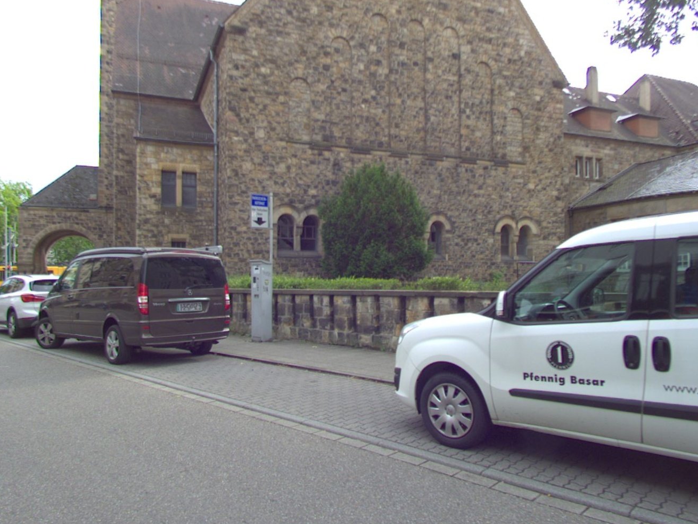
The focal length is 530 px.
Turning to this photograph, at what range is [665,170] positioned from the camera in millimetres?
26976

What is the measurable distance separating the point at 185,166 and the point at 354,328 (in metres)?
13.9

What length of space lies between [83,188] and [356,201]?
3148 centimetres

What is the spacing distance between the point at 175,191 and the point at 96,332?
1292 cm

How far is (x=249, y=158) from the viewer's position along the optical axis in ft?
66.0

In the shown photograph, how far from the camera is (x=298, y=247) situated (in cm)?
2085

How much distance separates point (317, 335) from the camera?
11.0 meters

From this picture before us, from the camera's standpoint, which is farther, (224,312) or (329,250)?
(329,250)

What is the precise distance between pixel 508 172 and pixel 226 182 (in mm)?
13014

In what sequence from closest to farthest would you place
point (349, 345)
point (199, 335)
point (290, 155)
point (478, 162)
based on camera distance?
point (199, 335)
point (349, 345)
point (290, 155)
point (478, 162)

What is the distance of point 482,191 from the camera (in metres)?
24.2

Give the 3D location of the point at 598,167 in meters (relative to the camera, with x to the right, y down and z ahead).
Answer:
(14.01, -5.18, 30.46)

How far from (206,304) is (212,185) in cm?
1362

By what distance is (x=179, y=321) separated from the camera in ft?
28.9

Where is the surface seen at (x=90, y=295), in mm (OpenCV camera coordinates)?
(-4726, 591, 9535)

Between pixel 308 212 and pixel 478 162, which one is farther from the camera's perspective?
pixel 478 162

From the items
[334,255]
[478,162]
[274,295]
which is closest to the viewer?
[274,295]

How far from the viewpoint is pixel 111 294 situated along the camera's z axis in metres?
8.85

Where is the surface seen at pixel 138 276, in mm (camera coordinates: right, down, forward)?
(-3406, 234, 8465)

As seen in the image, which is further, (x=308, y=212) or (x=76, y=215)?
(x=76, y=215)

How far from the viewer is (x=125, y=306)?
842 centimetres

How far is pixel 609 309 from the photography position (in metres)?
3.66

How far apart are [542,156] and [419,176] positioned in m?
6.83
